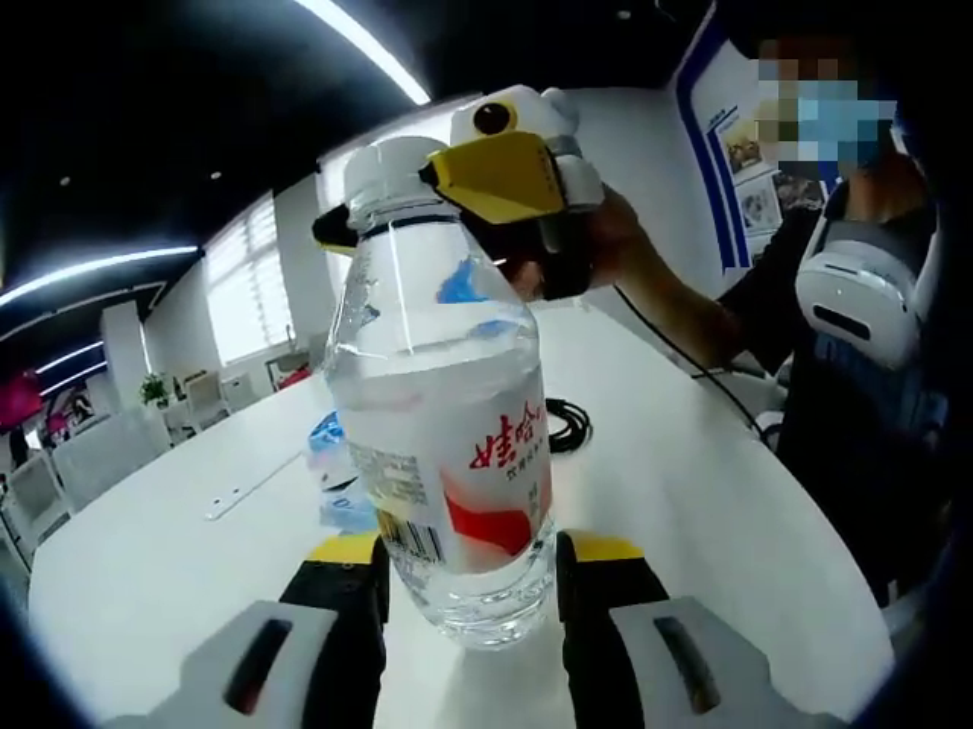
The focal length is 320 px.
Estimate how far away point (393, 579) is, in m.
0.177
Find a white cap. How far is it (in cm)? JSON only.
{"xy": [383, 167], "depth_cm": 6.6}
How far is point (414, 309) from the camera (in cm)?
6.8
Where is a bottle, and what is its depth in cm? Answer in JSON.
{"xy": [434, 350], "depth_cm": 6.6}
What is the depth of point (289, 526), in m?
0.243
